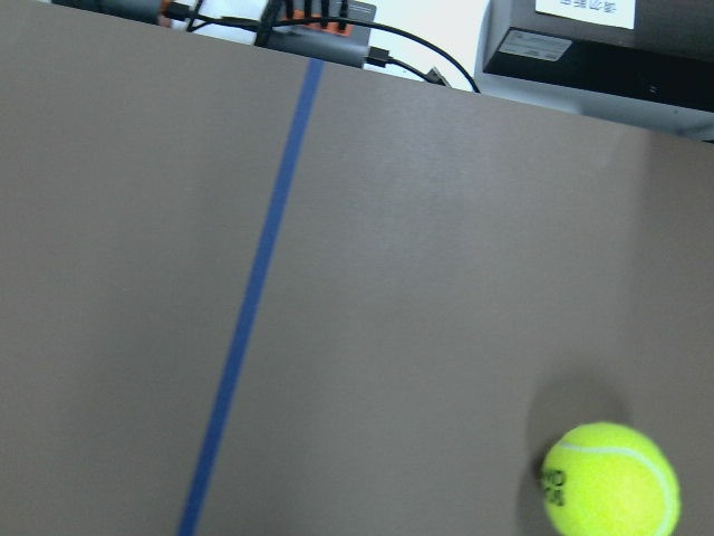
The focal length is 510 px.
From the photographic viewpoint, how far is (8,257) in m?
0.31

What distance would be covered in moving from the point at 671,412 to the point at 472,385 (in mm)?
128

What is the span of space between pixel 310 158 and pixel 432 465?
0.21 metres

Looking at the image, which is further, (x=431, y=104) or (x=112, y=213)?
(x=431, y=104)

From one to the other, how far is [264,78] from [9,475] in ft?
0.93

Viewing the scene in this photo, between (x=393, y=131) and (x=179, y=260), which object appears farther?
(x=393, y=131)

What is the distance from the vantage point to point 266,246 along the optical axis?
32.3cm

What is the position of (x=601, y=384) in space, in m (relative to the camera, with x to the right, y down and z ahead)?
(0.154, 0.075, 0.324)

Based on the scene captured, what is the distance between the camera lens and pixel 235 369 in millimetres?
311

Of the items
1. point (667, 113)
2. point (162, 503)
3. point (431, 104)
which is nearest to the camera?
point (162, 503)

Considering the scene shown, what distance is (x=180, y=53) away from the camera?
0.34 metres

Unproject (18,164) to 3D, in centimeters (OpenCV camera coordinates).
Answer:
(-21.1, -6.3, 32.0)

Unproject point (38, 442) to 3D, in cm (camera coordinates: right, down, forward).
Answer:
(-18.5, 10.2, 29.7)

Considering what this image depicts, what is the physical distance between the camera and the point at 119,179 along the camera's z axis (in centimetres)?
32.2

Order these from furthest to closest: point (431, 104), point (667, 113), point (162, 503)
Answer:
1. point (667, 113)
2. point (431, 104)
3. point (162, 503)

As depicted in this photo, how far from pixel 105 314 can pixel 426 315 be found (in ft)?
0.64

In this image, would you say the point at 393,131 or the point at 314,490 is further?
the point at 393,131

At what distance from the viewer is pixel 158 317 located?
0.31 m

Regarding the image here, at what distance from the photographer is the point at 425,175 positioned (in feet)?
1.10

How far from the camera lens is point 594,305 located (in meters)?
0.33

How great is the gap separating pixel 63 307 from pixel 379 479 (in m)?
0.22

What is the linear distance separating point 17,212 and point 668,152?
42.6cm

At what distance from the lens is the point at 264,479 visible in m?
0.30
